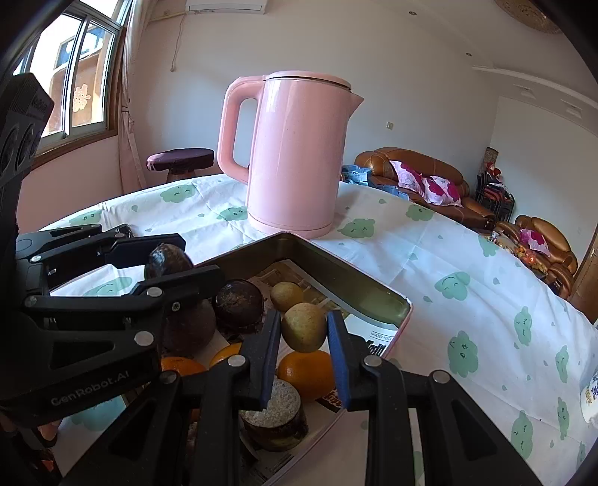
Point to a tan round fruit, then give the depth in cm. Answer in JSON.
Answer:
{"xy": [302, 327], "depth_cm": 11.2}

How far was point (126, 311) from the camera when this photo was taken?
0.218 ft

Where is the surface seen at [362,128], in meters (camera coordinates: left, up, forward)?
(-0.709, 1.507, 2.321)

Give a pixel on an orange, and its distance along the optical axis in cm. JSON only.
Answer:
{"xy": [304, 370], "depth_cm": 12.7}

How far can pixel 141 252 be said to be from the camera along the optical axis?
118mm

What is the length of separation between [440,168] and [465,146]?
102.9 cm

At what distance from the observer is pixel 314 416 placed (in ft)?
0.410

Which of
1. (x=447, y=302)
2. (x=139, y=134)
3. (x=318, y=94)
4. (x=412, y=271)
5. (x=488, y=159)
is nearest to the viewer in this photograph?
(x=318, y=94)

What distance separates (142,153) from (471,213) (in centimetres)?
395.8

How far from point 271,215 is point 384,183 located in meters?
2.038

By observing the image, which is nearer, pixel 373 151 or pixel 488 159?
pixel 373 151

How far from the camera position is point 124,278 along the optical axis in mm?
197

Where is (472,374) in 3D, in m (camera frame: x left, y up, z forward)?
(-0.167, -0.114, 0.156)

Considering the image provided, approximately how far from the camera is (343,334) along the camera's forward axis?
0.095 m

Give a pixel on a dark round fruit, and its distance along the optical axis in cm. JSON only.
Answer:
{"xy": [233, 303], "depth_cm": 17.0}

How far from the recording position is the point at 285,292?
0.196 meters

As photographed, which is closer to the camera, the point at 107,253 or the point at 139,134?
the point at 107,253

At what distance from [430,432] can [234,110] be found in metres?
0.378

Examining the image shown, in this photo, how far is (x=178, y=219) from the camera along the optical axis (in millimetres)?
322

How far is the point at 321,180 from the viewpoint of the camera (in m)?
0.294
